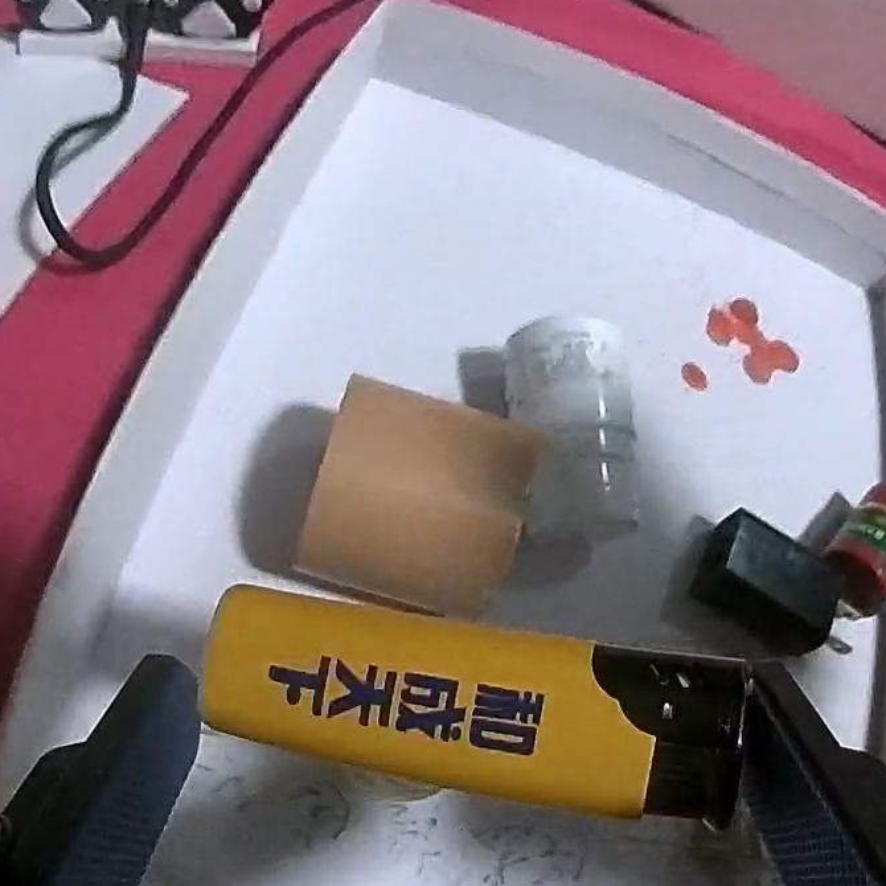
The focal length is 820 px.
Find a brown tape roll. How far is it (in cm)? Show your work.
Pixel: (411, 509)
Endpoints: (317, 472), (523, 534)
Apparent span = sqrt((523 - 317)^2 + (534 - 472)^2) = 215 px
Real span: about 4.9 cm
Depth = focal length * real span / apparent span = 820 * 4.9 / 215 = 18.7 cm
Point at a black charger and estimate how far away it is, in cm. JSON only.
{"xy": [762, 582], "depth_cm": 22.7}
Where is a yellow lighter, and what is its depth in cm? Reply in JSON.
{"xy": [471, 721], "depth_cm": 10.6}
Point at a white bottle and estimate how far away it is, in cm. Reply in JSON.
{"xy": [577, 423], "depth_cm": 21.6}
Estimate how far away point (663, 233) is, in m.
0.306
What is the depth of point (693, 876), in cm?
20.7
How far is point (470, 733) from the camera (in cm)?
10.5
